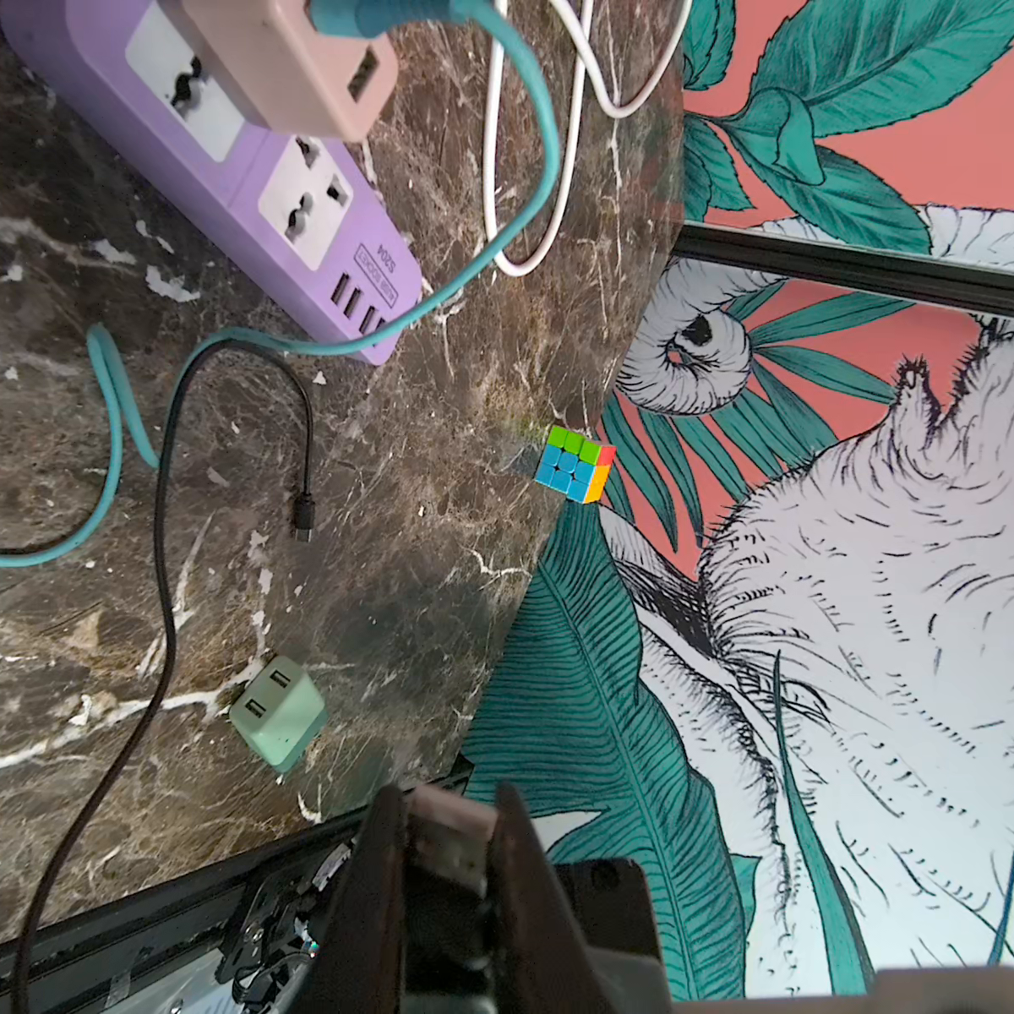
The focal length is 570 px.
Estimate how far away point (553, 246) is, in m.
0.437
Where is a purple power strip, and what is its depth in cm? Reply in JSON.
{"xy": [211, 160], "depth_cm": 16.4}
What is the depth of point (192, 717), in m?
0.276
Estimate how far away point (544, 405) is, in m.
0.529
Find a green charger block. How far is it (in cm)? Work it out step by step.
Position in the image: (279, 712)
Endpoints: (250, 681), (310, 741)
Size in the image = sqrt((310 - 250)^2 + (741 - 681)^2) = 85 px
True size: about 4.7 cm
Depth = focal length * true size / size in the image = 570 * 4.7 / 85 = 31.5 cm
